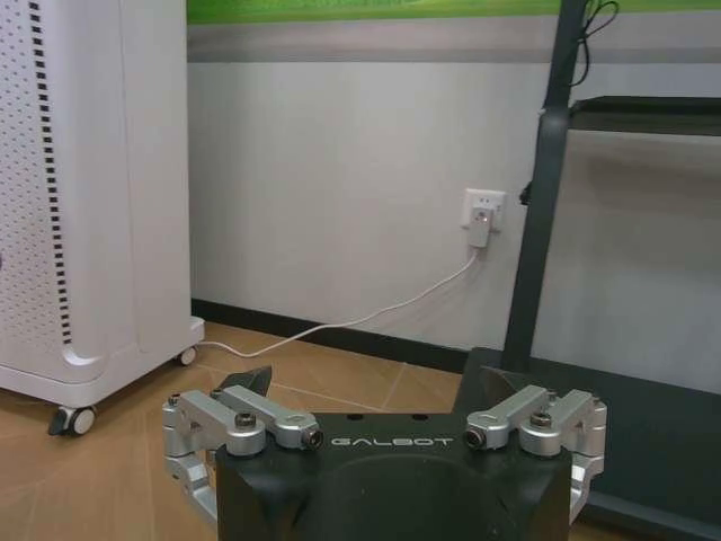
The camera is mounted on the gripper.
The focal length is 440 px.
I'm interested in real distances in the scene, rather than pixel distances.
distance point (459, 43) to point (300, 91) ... 37 cm
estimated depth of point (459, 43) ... 90 cm
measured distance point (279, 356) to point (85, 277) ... 50 cm
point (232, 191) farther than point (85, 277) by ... 46 cm
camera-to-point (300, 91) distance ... 103 cm
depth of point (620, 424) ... 73 cm
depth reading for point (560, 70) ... 75 cm
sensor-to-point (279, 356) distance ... 108 cm
